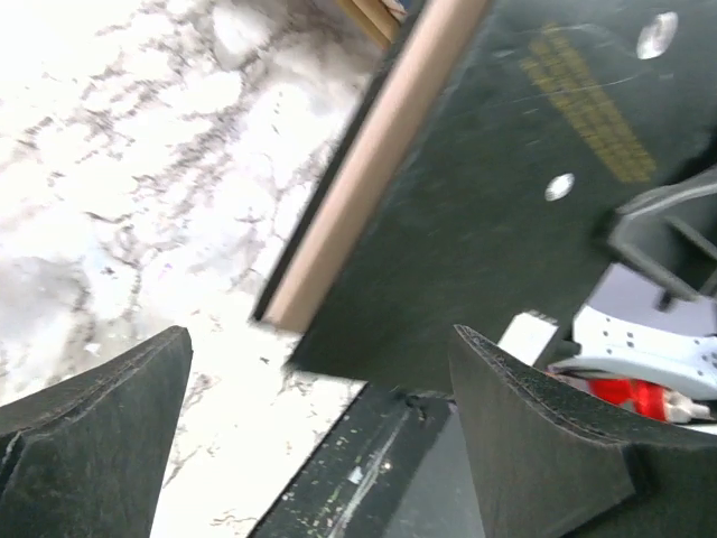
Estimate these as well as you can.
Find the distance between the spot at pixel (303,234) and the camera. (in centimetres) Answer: 14.8
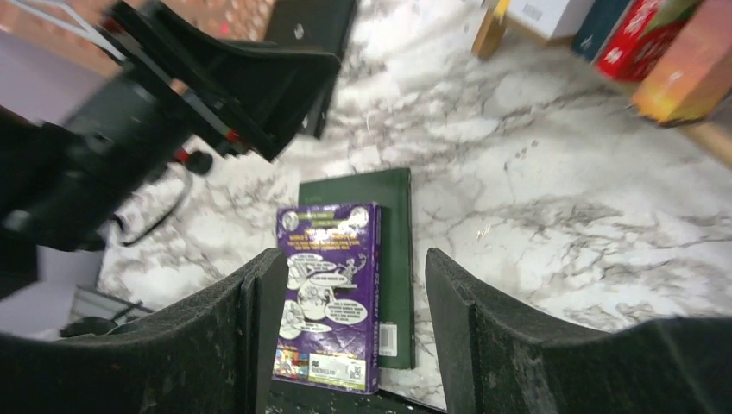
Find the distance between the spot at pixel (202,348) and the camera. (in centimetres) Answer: 7.4
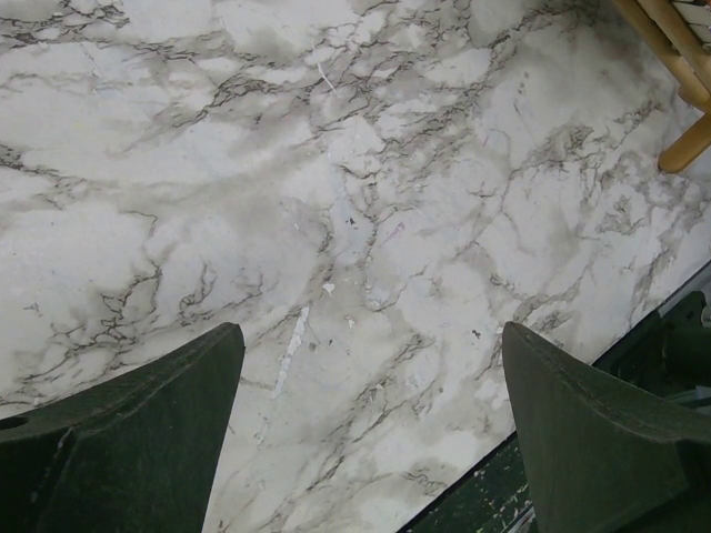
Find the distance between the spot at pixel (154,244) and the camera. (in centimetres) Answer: 26.1
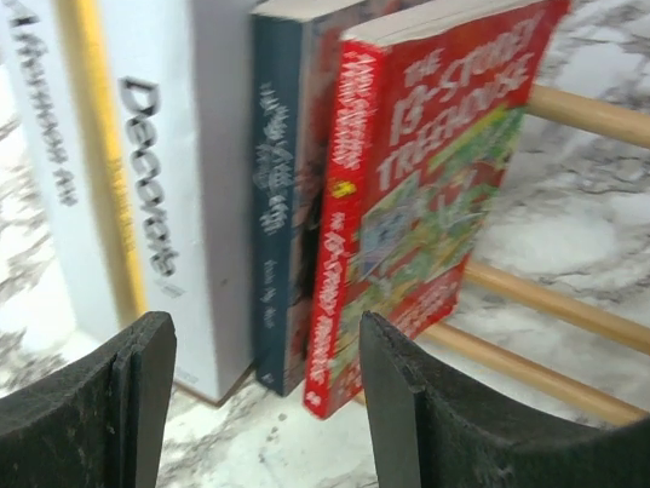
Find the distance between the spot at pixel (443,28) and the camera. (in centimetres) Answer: 17.7
